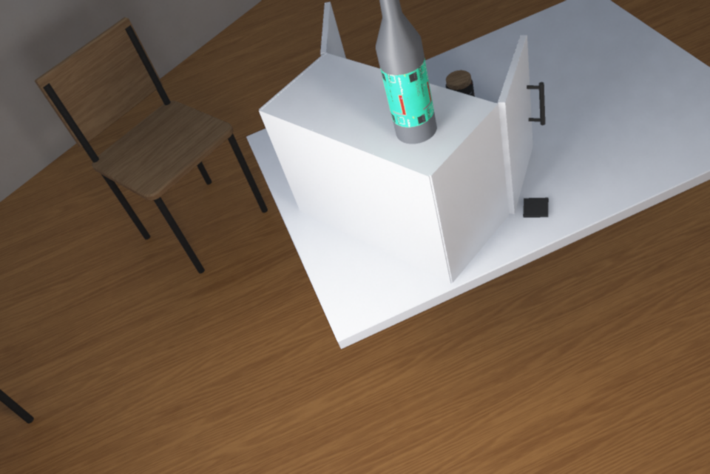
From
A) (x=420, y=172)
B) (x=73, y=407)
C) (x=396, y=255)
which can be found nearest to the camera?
(x=420, y=172)

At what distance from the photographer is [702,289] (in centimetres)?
226.7

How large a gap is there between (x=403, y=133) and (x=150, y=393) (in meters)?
1.67

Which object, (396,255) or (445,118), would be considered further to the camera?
(396,255)

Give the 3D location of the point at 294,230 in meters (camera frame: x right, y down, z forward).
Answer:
(-0.139, -0.014, 1.606)

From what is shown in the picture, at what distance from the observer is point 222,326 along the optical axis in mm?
2620

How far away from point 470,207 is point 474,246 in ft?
0.36

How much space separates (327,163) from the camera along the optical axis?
4.570 feet

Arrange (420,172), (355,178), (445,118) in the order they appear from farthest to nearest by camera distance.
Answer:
1. (355,178)
2. (445,118)
3. (420,172)

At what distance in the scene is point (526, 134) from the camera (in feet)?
4.98

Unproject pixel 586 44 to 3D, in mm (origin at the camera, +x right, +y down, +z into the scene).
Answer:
(606, -504, 1820)

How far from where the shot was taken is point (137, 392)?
250.7cm

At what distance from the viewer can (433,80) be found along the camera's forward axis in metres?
1.87

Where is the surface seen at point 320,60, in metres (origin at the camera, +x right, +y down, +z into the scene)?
(-0.074, -0.381, 1.503)

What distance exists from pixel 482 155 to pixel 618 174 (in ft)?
1.25

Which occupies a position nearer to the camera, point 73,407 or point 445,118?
point 445,118

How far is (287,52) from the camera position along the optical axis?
3801mm

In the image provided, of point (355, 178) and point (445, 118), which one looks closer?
point (445, 118)

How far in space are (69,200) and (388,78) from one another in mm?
2627

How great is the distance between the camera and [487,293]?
2448 mm

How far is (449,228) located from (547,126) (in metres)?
0.50

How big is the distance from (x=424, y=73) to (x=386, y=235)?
1.280ft

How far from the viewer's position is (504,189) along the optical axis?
4.680 ft
